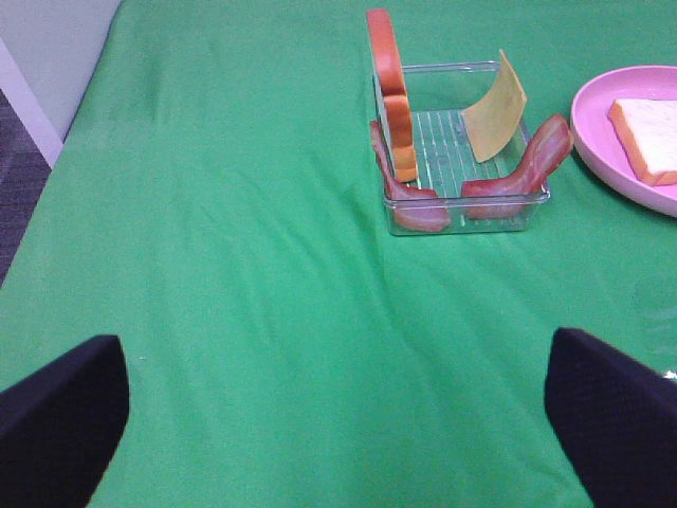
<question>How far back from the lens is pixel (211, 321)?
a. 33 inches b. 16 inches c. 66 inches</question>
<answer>b.</answer>
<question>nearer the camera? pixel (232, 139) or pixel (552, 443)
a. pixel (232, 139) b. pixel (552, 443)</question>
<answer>b.</answer>
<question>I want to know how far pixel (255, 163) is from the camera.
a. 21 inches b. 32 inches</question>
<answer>a.</answer>
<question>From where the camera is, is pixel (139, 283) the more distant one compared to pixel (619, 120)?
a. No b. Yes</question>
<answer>a.</answer>
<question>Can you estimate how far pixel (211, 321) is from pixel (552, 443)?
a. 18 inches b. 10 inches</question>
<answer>b.</answer>
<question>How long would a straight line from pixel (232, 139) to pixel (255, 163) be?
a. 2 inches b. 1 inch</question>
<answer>a.</answer>
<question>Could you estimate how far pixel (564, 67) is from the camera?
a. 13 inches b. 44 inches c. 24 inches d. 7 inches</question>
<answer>c.</answer>
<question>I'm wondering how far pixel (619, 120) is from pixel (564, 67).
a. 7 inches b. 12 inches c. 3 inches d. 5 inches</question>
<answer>d.</answer>
